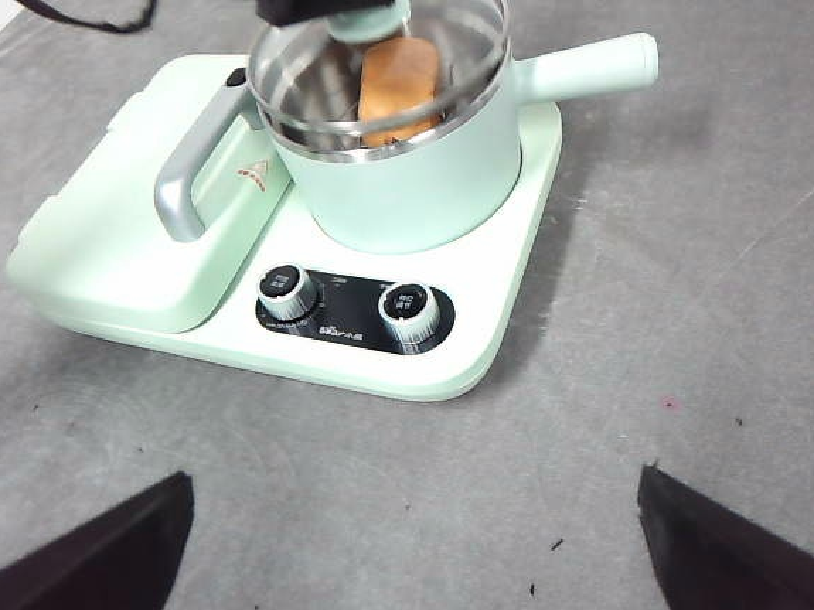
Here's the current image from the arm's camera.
Tell me the sideways distance I'd have to cover to line up with the lid at (306,64). Answer: Left by 6.7cm
Up or down, and how much, to bring the fingers in line with the lid at (306,64) in the wrist camera picture? Answer: Up by 8.6cm
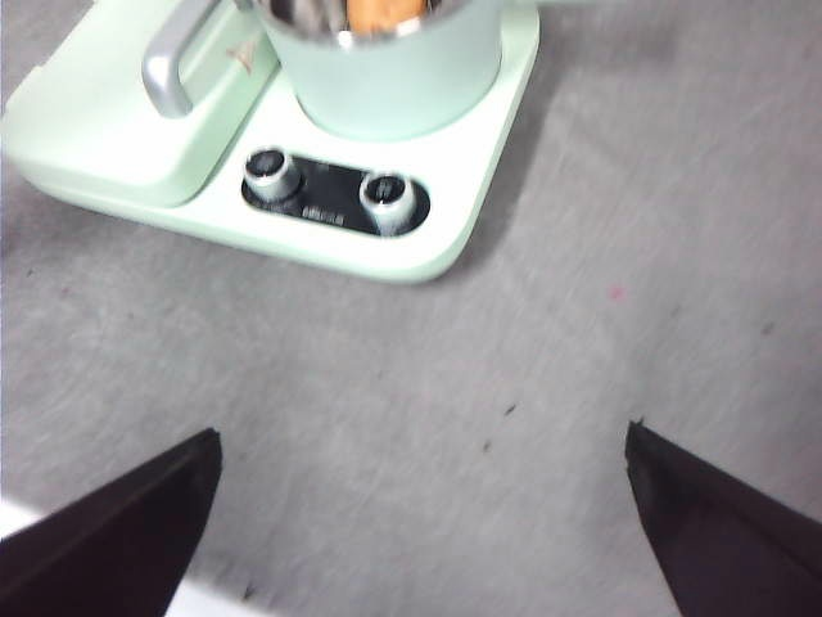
Tell me the sideways distance I'd have to cover to line up with the lid. Answer: Left by 23.0cm
Up or down, and how much, to bring the fingers in line with the lid in the wrist camera picture? Answer: Up by 3.8cm
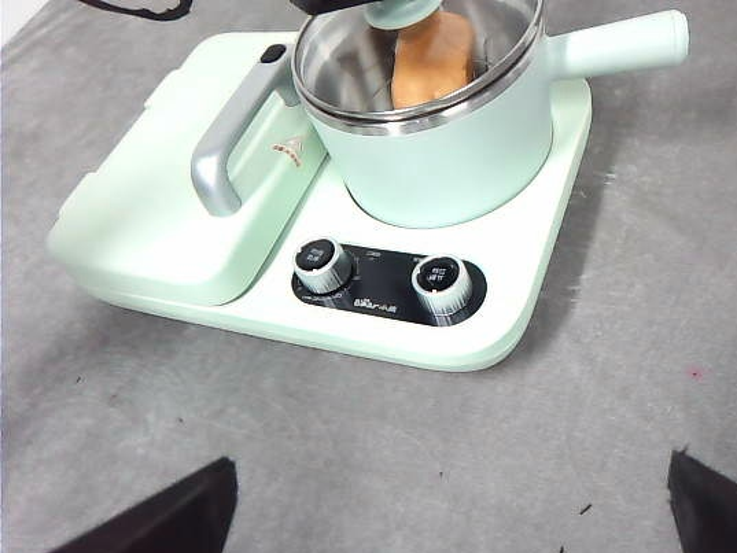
Tell me the sideways distance I'd have to cover to line up with the lid at (135,232). Answer: Left by 21.5cm
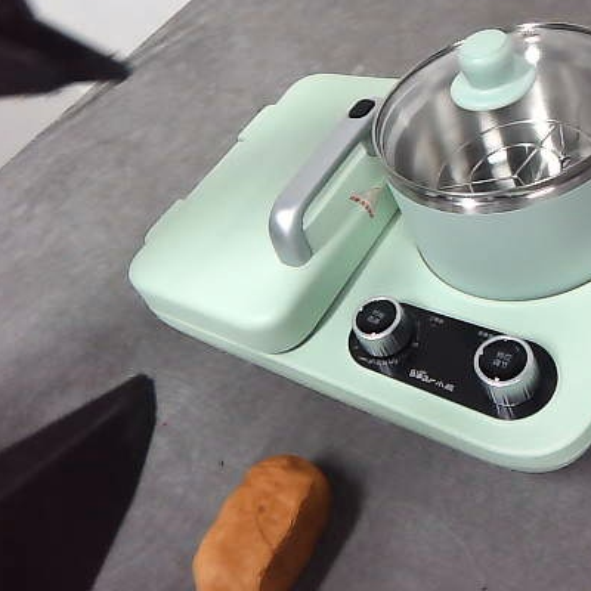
Tell me the sideways distance I'd have to cover to line up with the lid at (514,114). Answer: Right by 7.7cm
